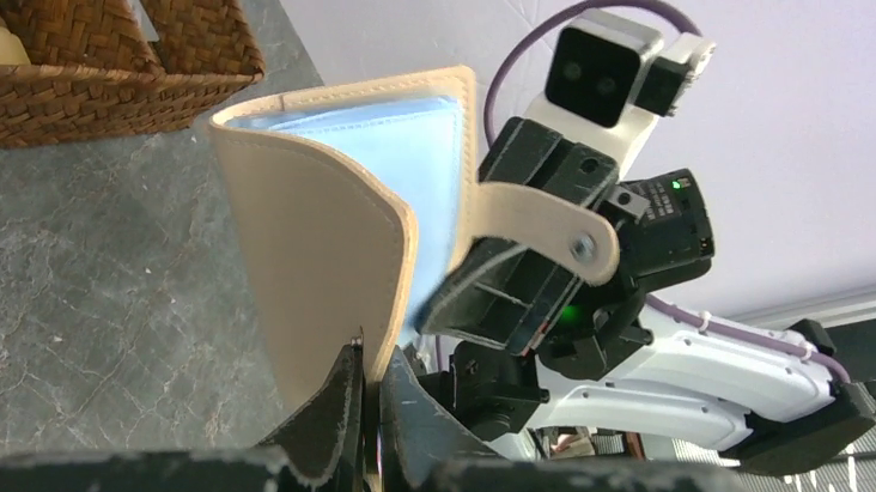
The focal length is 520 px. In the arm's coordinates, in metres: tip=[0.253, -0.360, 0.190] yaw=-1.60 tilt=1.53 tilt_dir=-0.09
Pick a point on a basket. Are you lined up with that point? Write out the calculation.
Basket: pixel (108, 86)
Going straight down, the gripper lands at: (33, 459)
Offset right in the image ≈ -0.060 m (as if seen from straight overhead; perspective puts the point's pixel right of the landing spot)
Offset up in the image ≈ 0.143 m
Image right, in the arm's axes = (cos(yaw), sin(yaw)) = (cos(-1.60), sin(-1.60)) = (-0.029, -1.000)
Image up, in the arm's axes = (-sin(yaw), cos(yaw)) = (1.000, -0.029)
Move = offset right × image right + offset up × image up = -0.060 × (-0.029, -1.000) + 0.143 × (1.000, -0.029) = (0.145, 0.056) m
Goal = tip + move = (0.253, -0.360) + (0.145, 0.056) = (0.398, -0.304) m
Distance to move = √(0.145² + 0.056²) = 0.155 m
Lined up (within 0.02 m)? 0.155 ≥ 0.02, so no
